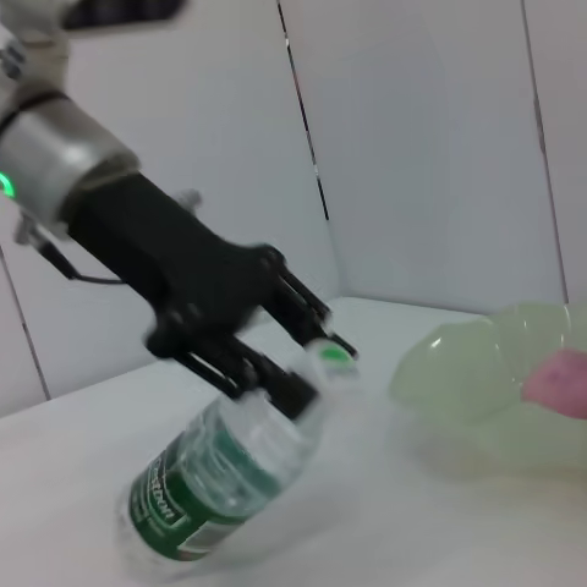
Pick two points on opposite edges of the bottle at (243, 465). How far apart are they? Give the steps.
Real size ~ 5.4 cm
Edge pixels: (199, 415), (272, 498)
Apparent size = sqrt((272 - 199)**2 + (498 - 415)**2) = 111 px
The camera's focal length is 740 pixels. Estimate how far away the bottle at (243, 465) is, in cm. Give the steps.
Distance = focal length * real size / apparent size = 740 * 5.4 / 111 = 36.0 cm
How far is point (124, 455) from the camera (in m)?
0.615
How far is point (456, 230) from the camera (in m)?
0.800
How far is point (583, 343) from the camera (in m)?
0.557
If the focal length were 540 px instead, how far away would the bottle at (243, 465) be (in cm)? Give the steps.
Distance = focal length * real size / apparent size = 540 * 5.4 / 111 = 26.3 cm
